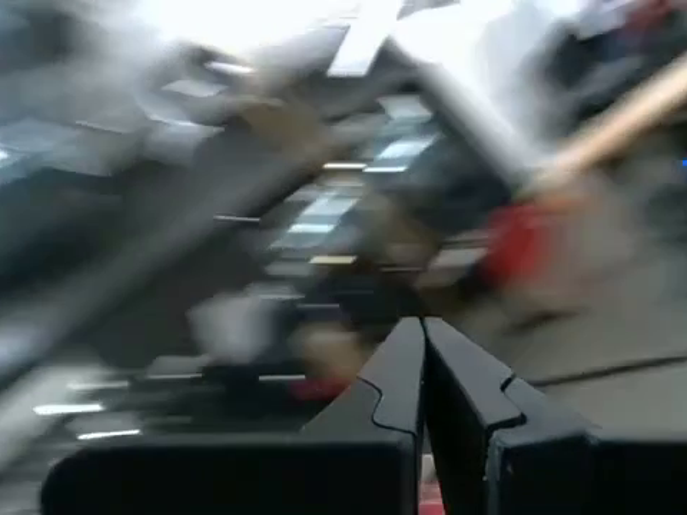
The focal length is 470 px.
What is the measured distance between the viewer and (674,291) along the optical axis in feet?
7.388

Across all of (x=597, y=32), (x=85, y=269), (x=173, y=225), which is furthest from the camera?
(x=173, y=225)

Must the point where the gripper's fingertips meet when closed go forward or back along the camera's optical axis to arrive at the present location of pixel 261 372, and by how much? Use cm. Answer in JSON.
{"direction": "forward", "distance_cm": 341.3}

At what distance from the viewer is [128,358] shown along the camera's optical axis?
331.9 cm

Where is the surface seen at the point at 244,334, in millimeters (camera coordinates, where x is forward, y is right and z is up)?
(3571, -741, -578)

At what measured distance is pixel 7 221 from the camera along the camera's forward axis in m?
3.224

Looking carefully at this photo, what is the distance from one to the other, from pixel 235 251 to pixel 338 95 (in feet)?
4.885

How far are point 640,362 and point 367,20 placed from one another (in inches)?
112.46

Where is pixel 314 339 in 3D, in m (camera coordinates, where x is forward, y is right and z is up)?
(2.555, -0.154, -0.449)

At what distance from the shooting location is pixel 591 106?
3127 millimetres

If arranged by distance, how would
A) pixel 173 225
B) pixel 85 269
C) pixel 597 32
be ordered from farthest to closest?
pixel 173 225
pixel 85 269
pixel 597 32

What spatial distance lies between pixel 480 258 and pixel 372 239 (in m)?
0.862

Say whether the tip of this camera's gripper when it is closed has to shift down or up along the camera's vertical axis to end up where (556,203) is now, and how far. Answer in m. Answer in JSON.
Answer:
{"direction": "up", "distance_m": 0.416}

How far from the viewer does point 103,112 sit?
132.60 inches

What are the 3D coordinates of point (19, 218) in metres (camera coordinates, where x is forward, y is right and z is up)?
(3.253, -2.153, 0.262)

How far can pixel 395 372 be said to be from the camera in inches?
2.97

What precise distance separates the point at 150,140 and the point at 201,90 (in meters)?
0.551

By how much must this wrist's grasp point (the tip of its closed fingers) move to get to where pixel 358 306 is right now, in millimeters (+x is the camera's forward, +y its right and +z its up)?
(2658, 76, -275)

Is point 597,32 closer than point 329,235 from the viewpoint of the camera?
Yes

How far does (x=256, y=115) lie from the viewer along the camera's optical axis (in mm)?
3888

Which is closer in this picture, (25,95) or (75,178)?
(25,95)

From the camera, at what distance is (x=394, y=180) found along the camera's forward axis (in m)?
3.706

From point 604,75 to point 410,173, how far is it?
60.63 inches

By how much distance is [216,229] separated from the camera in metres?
3.720

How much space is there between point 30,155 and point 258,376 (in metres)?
2.128

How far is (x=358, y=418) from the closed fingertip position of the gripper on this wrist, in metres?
0.050
